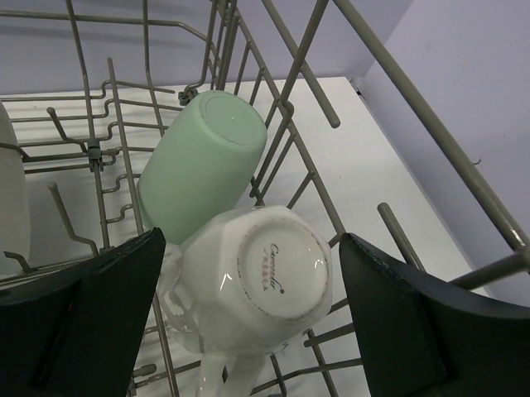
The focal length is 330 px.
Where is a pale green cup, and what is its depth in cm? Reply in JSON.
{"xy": [199, 169], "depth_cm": 19.3}
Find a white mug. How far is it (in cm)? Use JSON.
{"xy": [247, 285], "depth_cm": 13.5}
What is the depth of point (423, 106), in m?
0.101
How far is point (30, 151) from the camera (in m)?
0.296
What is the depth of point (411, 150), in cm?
48.5
